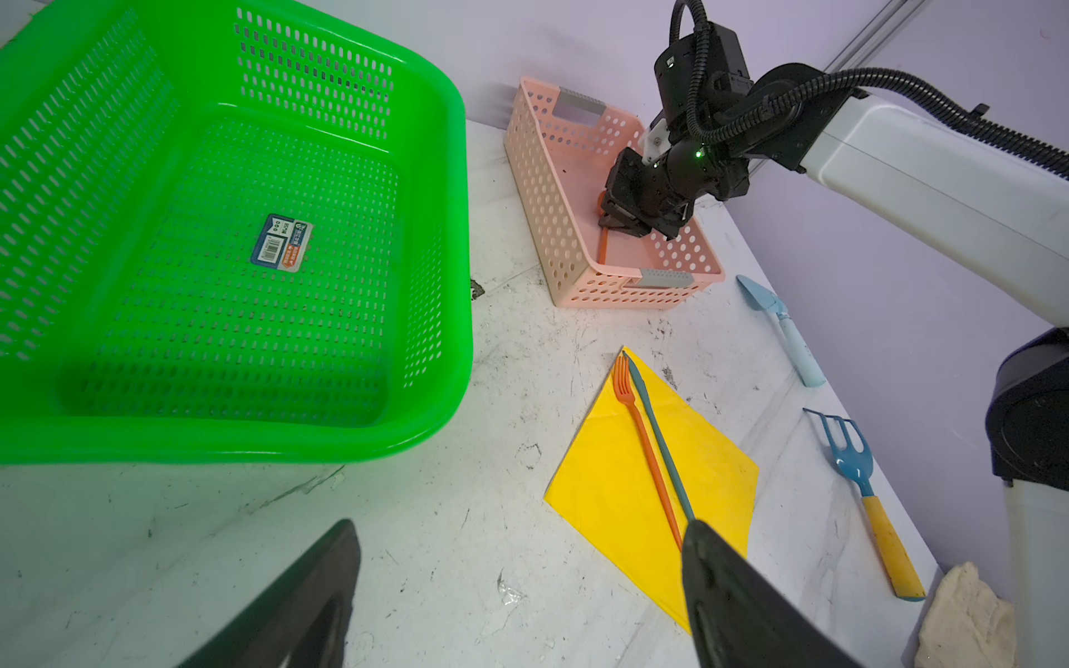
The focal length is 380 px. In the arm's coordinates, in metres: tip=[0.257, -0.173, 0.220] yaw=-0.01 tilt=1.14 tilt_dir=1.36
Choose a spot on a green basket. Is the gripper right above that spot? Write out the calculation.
Green basket: at (187, 119)
Spot straight below the gripper: (398, 595)
Offset right in the picture ~ -0.246 m
Offset up in the picture ~ 0.325 m
Picture right, in the arm's axes = (cos(yaw), sin(yaw)) = (cos(-0.01), sin(-0.01)) = (1.000, -0.010)
Picture up, in the arm's axes = (-sin(yaw), cos(yaw)) = (0.010, 1.000)
Move = offset right * picture right + offset up * picture up = -0.246 * (1.000, -0.010) + 0.325 * (0.010, 1.000) = (-0.243, 0.327) m
Target = tip + move = (0.257, -0.173) + (-0.243, 0.327) = (0.014, 0.154) m
Length of the move = sqrt((-0.243)**2 + 0.327**2) = 0.407 m
Lined up (within 0.02 m)? 0.407 >= 0.02, so no
